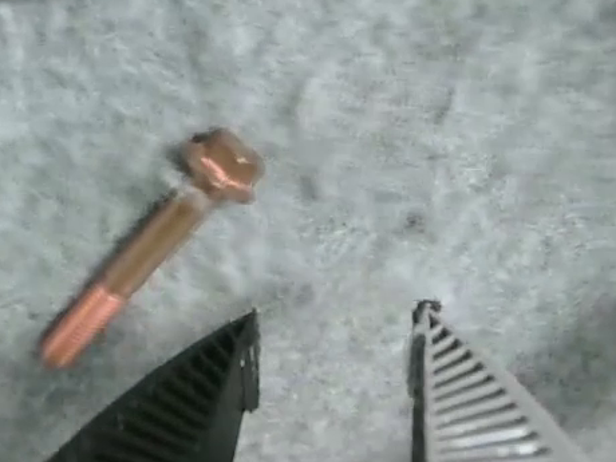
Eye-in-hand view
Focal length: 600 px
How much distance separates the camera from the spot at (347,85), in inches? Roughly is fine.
About 6 inches.
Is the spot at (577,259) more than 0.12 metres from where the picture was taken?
Yep.
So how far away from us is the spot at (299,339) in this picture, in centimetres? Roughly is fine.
About 18 centimetres.
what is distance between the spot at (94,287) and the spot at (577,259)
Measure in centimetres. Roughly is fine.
About 14 centimetres.
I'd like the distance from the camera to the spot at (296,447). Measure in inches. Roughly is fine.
About 8 inches.
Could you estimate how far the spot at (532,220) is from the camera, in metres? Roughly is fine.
About 0.17 metres.
